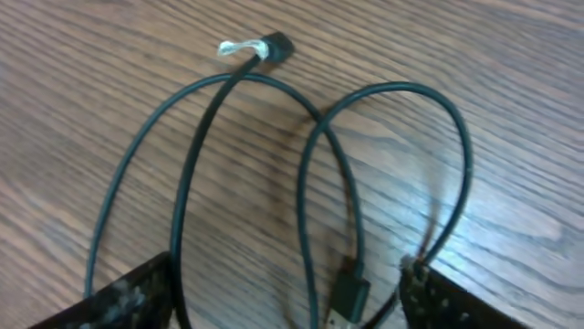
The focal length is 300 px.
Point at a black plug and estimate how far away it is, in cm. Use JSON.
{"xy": [280, 46], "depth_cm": 15.3}
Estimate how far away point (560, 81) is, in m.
0.140
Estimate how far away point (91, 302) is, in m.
0.061
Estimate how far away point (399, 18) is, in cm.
15.4
